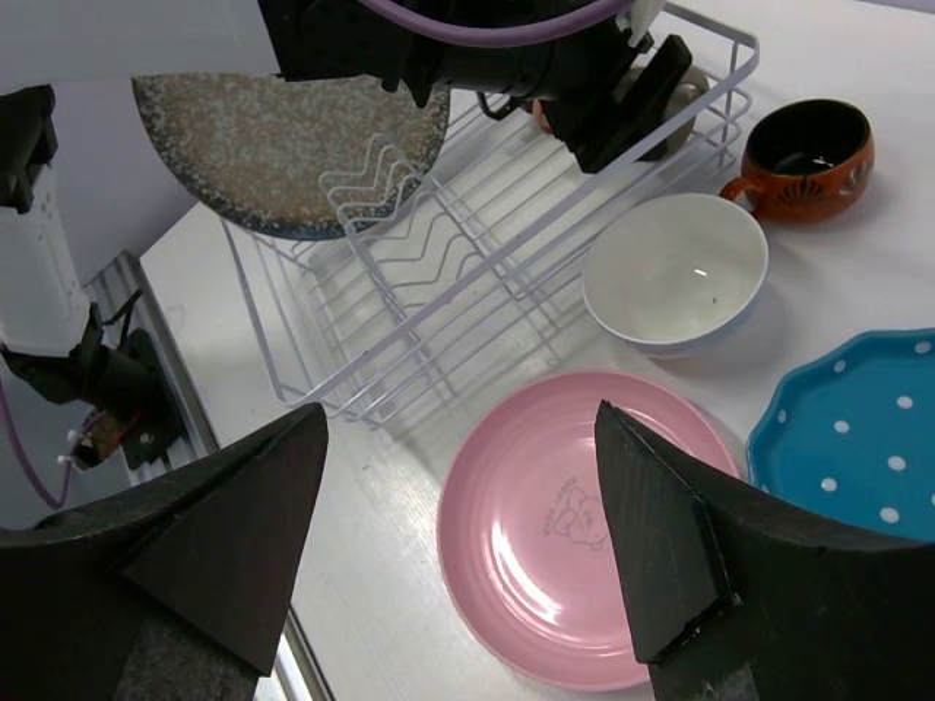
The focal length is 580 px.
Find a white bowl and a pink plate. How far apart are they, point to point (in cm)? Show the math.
White bowl: pixel (674, 276), depth ≈ 41.9 cm
Pink plate: pixel (523, 544), depth ≈ 38.9 cm
Offset across the image ≈ 21.6 cm
Depth offset = 41.9 − 38.9 = 3.0 cm
Distance = √(offset across the image² + depth offset²) = √(21.6² + 3.0²) = 21.8 cm
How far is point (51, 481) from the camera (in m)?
0.66
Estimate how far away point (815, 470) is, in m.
0.33
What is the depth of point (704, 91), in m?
0.38
